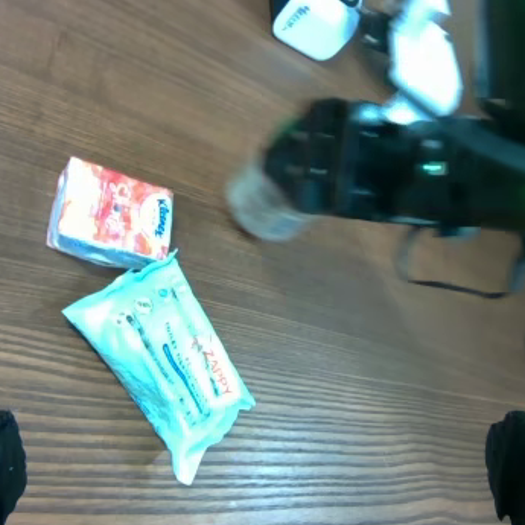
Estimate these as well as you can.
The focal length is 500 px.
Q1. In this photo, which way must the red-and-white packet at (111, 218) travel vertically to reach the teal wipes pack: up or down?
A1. down

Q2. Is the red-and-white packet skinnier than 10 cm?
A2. Yes.

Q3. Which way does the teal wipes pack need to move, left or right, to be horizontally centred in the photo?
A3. right

